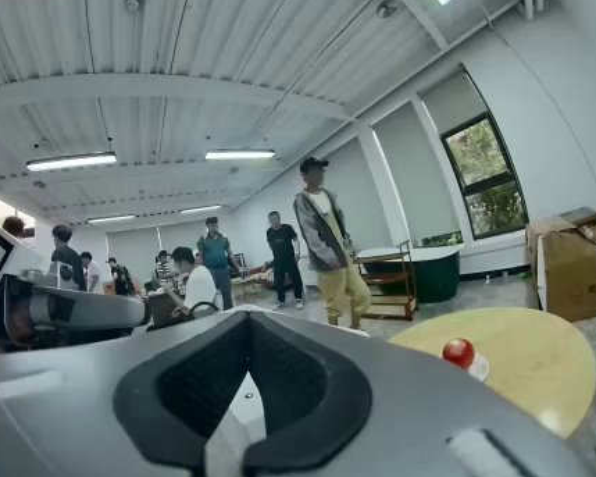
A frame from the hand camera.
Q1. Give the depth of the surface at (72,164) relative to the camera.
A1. 1.50 metres.

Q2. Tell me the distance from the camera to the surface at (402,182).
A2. The camera is 3.07 metres from the surface at (402,182).

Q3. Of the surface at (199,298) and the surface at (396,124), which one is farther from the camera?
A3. I think the surface at (396,124).

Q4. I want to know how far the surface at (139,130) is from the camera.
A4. It's roughly 1.91 metres from the lens.

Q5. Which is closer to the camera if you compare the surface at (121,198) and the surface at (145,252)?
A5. The surface at (121,198) sits closer.

